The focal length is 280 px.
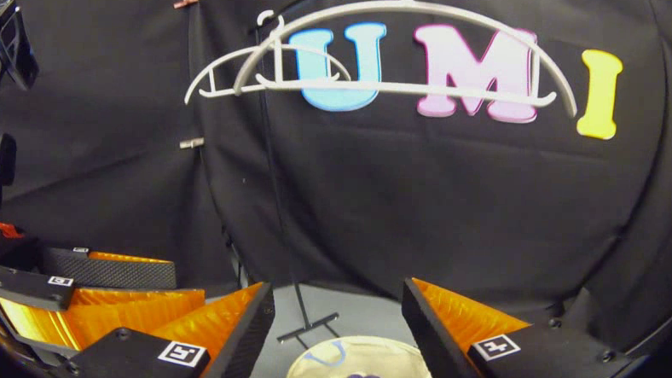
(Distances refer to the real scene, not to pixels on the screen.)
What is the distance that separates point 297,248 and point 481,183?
837mm

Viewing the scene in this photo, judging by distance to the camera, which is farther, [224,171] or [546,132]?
[224,171]

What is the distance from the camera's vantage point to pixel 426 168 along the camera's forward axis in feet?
2.535

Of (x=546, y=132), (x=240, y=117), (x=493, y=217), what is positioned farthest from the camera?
(x=240, y=117)

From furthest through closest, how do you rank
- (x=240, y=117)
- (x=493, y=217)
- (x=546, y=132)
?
(x=240, y=117), (x=493, y=217), (x=546, y=132)

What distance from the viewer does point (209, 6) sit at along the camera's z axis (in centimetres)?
75.5

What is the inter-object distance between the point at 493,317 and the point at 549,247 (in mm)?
923

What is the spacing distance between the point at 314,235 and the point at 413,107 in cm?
69.1

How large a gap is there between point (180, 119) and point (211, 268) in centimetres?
83.1

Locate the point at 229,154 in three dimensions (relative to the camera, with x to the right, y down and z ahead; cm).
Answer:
(-44.2, -15.4, 106.4)

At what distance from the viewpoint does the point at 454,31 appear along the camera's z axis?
21.69 inches

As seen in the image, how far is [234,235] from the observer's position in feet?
4.115

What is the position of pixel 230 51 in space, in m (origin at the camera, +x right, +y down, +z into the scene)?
(-0.390, -0.564, 0.829)

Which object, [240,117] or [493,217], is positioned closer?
[493,217]

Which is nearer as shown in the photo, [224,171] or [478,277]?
[478,277]

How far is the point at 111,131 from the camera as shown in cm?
71.3

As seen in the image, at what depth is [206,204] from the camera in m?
1.143

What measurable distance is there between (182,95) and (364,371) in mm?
1229

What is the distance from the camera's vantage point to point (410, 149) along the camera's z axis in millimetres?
767

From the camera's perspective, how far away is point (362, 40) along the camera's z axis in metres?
0.655

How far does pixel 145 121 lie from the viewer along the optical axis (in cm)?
81.8

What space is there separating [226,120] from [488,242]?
3.582ft

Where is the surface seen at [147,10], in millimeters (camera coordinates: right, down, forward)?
(-739, -760, 639)
